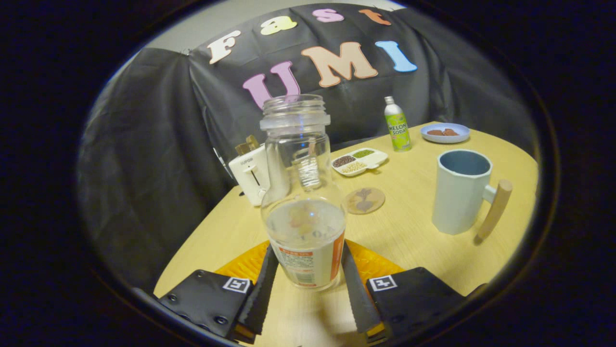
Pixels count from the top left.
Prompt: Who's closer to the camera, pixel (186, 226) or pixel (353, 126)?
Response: pixel (186, 226)

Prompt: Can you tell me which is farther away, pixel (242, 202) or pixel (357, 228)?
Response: pixel (242, 202)

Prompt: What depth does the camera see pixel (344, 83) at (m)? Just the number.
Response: 0.621

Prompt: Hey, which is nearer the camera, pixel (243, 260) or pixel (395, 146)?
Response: pixel (243, 260)

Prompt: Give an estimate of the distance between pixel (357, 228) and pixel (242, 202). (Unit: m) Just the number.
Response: 0.413

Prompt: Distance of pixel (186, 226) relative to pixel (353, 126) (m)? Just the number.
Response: 0.922

